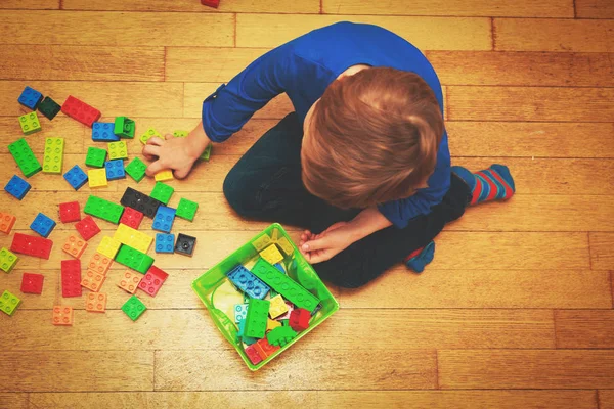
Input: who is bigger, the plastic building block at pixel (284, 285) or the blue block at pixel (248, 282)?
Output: The plastic building block is physically larger.
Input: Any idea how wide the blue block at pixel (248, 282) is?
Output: That'd be about 0.03 metres.
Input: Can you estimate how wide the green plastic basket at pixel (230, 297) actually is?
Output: About 0.19 metres.
